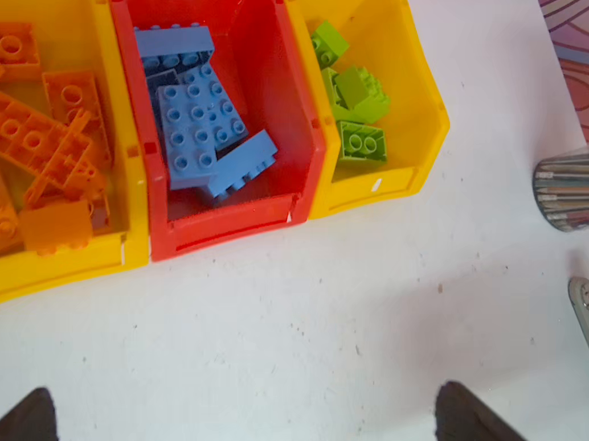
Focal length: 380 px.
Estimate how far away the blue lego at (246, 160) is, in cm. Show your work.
True size ~ 6.4 cm
Endpoints: (205, 191), (273, 142)
Size in the image = sqrt((273 - 205)**2 + (191 - 142)**2) = 84 px
Distance = focal length * true size / size in the image = 380 * 6.4 / 84 = 29.0 cm
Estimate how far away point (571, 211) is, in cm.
42.2
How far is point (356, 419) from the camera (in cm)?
30.4
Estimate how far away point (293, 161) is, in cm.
27.8
